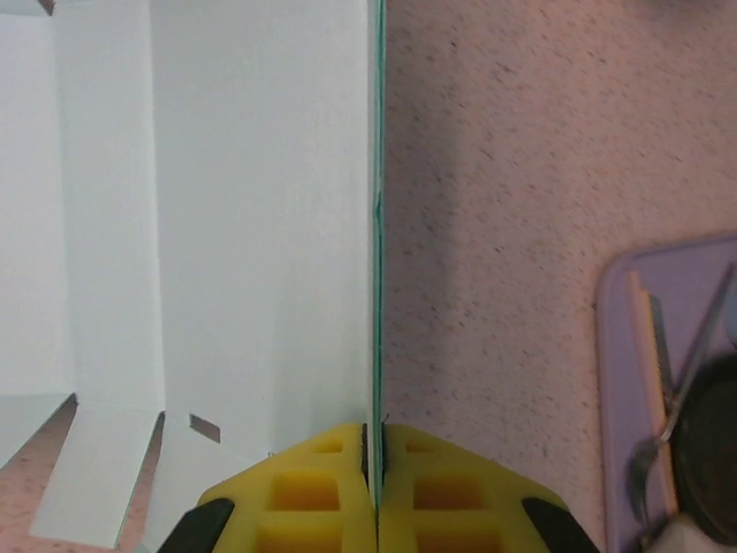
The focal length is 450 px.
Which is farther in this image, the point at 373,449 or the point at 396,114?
the point at 396,114

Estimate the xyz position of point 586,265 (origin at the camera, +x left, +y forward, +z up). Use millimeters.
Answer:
(-152, 314, 11)

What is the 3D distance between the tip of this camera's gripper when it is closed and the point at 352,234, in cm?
4.8

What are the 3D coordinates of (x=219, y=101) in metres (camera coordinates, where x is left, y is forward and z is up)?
(0.044, 0.131, 0.052)

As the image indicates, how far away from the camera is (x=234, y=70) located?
0.126 metres

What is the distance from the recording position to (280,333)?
0.395ft

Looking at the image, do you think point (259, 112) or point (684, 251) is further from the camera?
point (684, 251)

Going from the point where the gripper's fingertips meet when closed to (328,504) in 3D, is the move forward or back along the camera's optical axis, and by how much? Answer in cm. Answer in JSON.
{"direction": "back", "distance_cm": 2.3}

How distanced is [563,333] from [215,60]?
273mm

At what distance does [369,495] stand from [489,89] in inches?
10.58

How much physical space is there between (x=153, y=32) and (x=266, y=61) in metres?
0.059

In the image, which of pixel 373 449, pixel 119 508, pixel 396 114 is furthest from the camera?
pixel 396 114

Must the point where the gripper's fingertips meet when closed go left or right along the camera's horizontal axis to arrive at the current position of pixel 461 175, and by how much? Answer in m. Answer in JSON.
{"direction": "right", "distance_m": 0.053}

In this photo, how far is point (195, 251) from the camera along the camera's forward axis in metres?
0.142

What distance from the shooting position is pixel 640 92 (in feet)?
1.064

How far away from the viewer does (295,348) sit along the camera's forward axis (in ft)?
0.383

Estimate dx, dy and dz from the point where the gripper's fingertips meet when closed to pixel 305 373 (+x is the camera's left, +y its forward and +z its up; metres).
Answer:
(0.018, 0.022, 0.011)

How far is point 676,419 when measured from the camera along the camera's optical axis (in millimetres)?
343

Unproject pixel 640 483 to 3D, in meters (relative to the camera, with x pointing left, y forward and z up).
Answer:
(-0.206, 0.340, -0.154)

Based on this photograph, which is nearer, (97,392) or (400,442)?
(400,442)

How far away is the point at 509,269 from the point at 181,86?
0.217 meters

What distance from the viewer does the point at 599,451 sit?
1.088ft

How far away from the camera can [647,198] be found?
0.334 metres

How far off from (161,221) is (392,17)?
0.584 feet

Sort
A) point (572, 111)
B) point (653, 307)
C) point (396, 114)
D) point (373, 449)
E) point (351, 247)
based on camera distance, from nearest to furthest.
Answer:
point (373, 449) < point (351, 247) < point (396, 114) < point (572, 111) < point (653, 307)

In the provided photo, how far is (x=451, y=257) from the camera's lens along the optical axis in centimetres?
27.2

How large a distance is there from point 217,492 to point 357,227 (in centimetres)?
6.3
